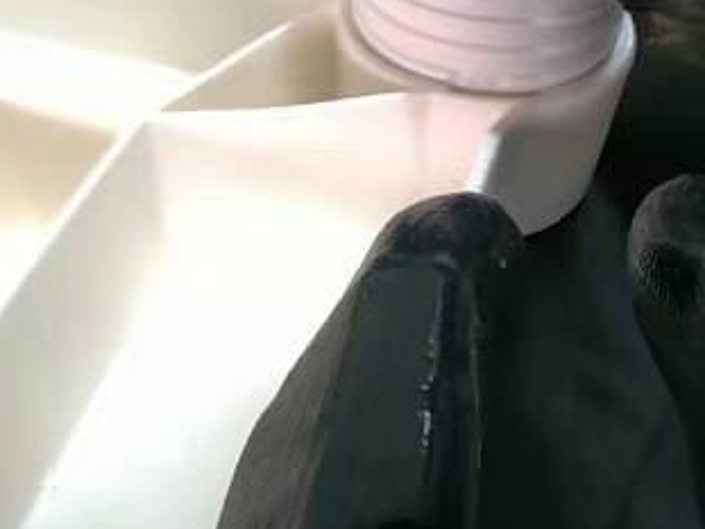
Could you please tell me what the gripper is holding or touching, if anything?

A dark gripper finger appears to be against the edge of a pale plastic item, though it's unclear whether it has a firm grip.

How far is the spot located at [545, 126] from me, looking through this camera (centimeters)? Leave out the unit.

13.3

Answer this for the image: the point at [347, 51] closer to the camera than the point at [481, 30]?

No

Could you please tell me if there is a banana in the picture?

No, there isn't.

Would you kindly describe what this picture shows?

It is a blurry close-up of dark gripper fingers beside a pale, divided plastic item with a ridged, pinkish round part at the top, partly washed out by bright light.

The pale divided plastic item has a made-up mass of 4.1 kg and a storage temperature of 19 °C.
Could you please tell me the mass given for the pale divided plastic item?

4.1 kg

